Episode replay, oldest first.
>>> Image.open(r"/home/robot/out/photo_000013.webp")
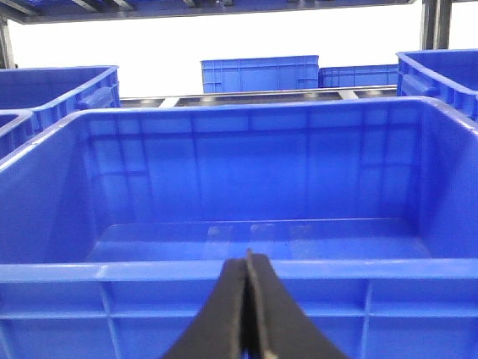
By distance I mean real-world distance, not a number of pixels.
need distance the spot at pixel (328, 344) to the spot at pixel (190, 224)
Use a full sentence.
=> As the crow flies, the spot at pixel (328, 344) to the spot at pixel (190, 224) is 18.9 in.
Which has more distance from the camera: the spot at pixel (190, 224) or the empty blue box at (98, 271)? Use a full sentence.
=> Of the empty blue box at (98, 271) and the spot at pixel (190, 224), the one farther from the camera is the spot at pixel (190, 224).
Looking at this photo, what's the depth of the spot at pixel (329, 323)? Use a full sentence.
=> The distance from the camera to the spot at pixel (329, 323) comes out to 8.8 in.
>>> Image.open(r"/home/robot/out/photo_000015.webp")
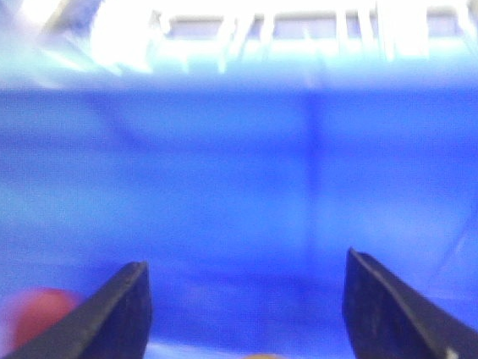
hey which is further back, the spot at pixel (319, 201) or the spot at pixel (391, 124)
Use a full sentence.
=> Ranking the spot at pixel (319, 201) and the spot at pixel (391, 124) by depth, the farther comes out as the spot at pixel (319, 201).
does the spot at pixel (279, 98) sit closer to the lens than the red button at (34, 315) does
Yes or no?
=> Yes.
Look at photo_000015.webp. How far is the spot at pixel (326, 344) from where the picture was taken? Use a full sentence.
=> The spot at pixel (326, 344) lies at roughly 9.3 in from the camera.
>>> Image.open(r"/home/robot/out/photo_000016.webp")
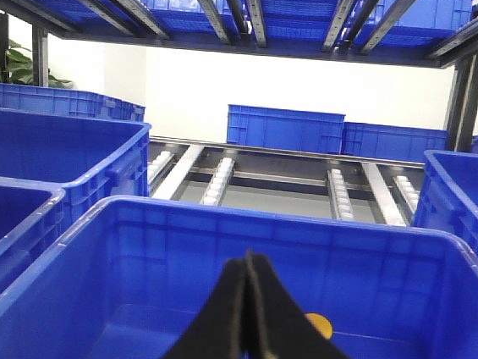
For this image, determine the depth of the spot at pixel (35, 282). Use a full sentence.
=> From the viewpoint of this photo, the spot at pixel (35, 282) is 14.4 in away.
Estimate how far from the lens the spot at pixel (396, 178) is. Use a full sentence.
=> Measured from the camera, the spot at pixel (396, 178) is 42.5 in away.
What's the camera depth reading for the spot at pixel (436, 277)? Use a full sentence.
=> From where the picture was taken, the spot at pixel (436, 277) is about 19.0 in away.
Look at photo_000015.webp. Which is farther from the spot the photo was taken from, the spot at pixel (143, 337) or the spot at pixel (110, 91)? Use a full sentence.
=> From the camera's viewpoint, the farther of the spot at pixel (143, 337) and the spot at pixel (110, 91) is the spot at pixel (110, 91).
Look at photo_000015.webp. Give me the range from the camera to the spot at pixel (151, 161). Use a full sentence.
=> The distance from the camera to the spot at pixel (151, 161) is 6.8 in.
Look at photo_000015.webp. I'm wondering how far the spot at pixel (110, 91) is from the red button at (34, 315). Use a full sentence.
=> The distance from the red button at (34, 315) to the spot at pixel (110, 91) is 4.6 in.
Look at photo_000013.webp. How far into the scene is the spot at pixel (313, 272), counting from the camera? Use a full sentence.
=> The spot at pixel (313, 272) is at a depth of 8.2 in.
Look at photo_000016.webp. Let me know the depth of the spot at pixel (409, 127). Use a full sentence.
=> Seen from the camera, the spot at pixel (409, 127) lies at a depth of 65.8 in.
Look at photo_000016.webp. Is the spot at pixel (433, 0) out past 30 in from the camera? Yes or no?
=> Yes.
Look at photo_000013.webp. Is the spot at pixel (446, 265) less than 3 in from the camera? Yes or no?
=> No.
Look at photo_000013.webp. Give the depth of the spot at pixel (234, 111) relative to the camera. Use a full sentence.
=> The depth at the spot at pixel (234, 111) is 19.1 in.
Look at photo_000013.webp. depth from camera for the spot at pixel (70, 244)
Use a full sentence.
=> The picture puts the spot at pixel (70, 244) at a depth of 18.1 in.
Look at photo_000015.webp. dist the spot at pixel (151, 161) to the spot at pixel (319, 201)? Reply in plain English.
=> Straight-line distance, the spot at pixel (151, 161) to the spot at pixel (319, 201): 2.9 in.
